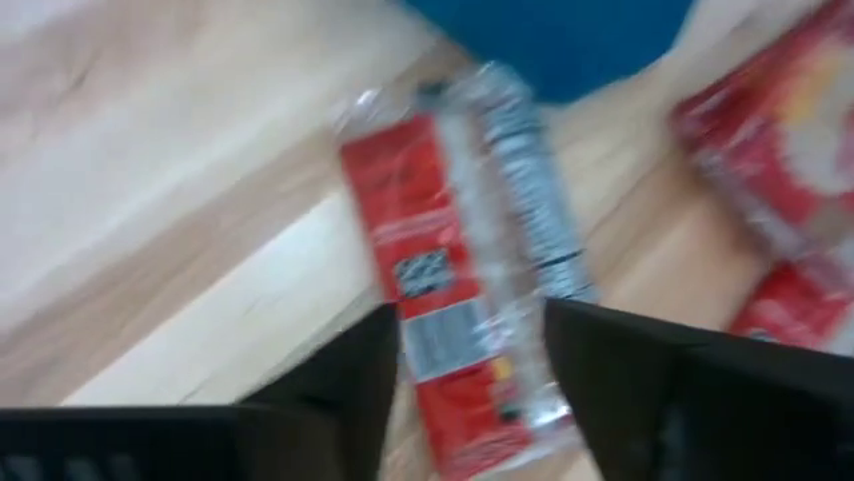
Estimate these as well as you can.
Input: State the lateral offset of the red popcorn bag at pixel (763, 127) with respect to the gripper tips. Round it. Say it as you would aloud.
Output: Eighteen centimetres to the right.
